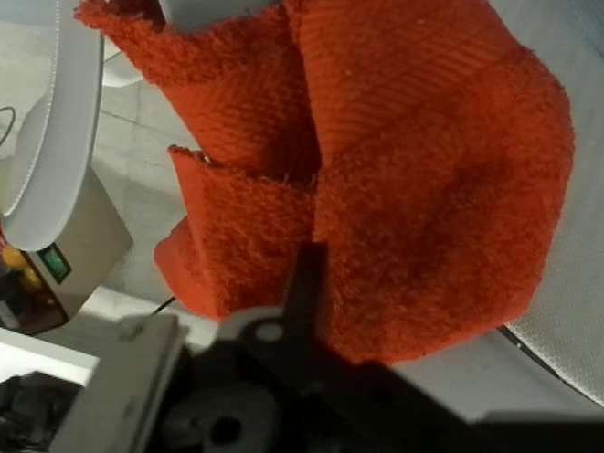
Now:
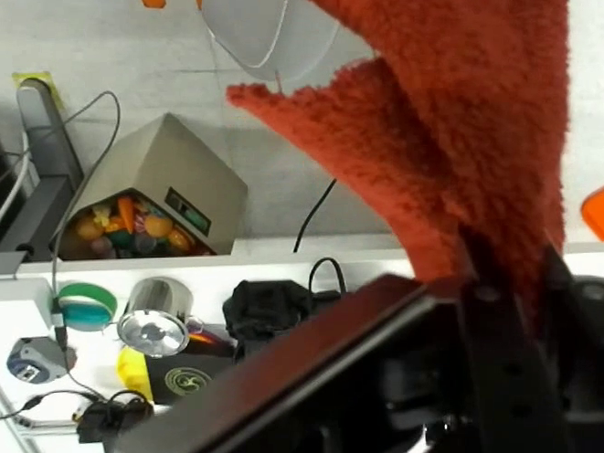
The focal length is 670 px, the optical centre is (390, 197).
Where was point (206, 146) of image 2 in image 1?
[103, 189]
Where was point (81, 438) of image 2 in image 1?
out of view
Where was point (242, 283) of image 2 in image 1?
[22, 376]
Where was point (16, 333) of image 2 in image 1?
out of view
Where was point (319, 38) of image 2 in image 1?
[46, 222]
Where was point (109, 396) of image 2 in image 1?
out of view
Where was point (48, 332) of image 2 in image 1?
out of view
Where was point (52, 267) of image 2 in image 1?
out of view
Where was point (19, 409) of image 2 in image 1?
out of view
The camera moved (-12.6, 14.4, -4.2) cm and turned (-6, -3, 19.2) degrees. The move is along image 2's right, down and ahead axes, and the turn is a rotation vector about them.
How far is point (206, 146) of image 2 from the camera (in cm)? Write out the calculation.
Same point in image 1: (103, 189)
Lens distortion: small
Corrected for the turn = (103, 189) rotated by (6, 3, -19.2) degrees = (145, 208)
Parallax in y = 208 − 146 = 62 px
Pixels from centre = 208 − 197 = 11 px
Depth = (focal length × move down − pixels from centre × move ahead) / parallax = (670 × 14.4 − 11 × (-4.2)) / 62 = (9648 − (-46.2)) / 62 = 9694.2 / 62 = 156.4 cm
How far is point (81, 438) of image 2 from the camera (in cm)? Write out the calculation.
Same point in image 1: out of view, so can't triangulate
Depth by eye ≈ 103.2 cm
